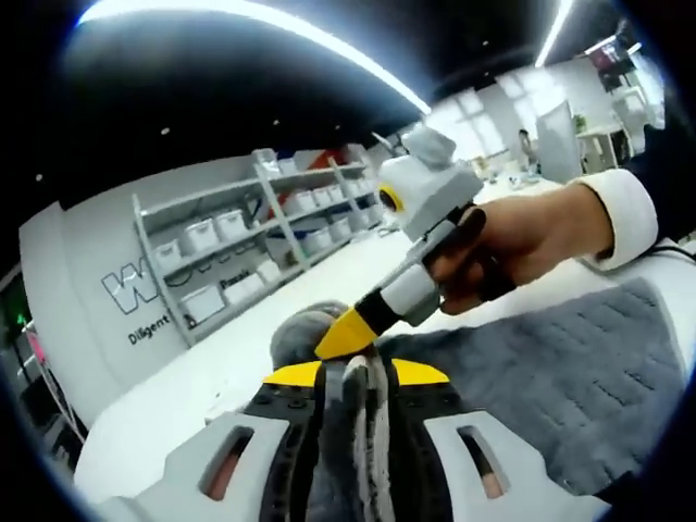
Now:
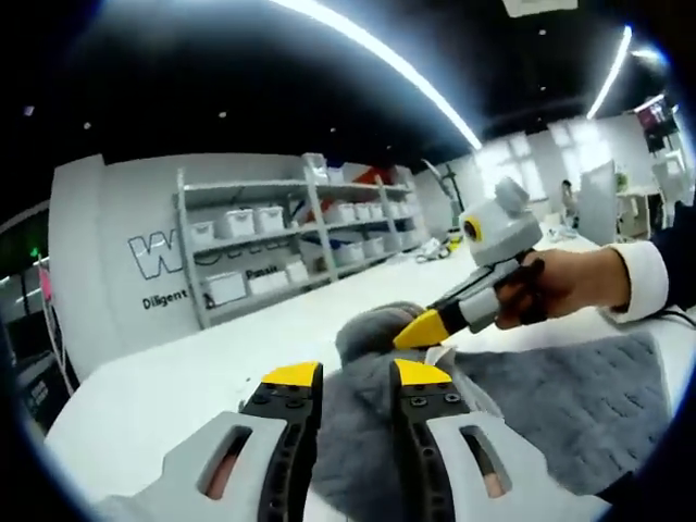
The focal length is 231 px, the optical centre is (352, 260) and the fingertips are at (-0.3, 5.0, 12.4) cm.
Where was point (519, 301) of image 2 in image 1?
[466, 273]
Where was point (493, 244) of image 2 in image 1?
[417, 209]
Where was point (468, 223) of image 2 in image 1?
[382, 192]
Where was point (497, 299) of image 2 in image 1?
[431, 277]
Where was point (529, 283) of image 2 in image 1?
[474, 247]
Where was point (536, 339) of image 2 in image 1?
[501, 305]
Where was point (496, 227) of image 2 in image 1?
[416, 188]
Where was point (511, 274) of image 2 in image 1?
[444, 241]
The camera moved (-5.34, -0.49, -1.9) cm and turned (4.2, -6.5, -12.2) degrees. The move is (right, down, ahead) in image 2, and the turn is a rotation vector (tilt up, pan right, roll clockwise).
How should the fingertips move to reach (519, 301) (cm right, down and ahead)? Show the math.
Same point in image 1: (466, 273)
Lens distortion: too large to triangulate
Depth by eye ~ 18.2 cm
Right of the camera ~ 16.5 cm
Down from the camera ~ 4.1 cm
Offset = (right, down, depth) - fingertips = (16.5, 4.1, 18.2) - (-0.3, 5.0, 12.4) = (16.8, -0.9, 5.8) cm
Between the fingers? no
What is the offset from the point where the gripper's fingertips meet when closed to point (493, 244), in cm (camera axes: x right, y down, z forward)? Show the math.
Same point in image 1: (417, 209)
Lens distortion: too large to triangulate
Depth by eye ~ 19.5 cm
Right of the camera ~ 13.8 cm
Down from the camera ~ -1.6 cm
Offset = (right, down, depth) - fingertips = (13.8, -1.6, 19.5) - (-0.3, 5.0, 12.4) = (14.1, -6.6, 7.1) cm
Between the fingers? no
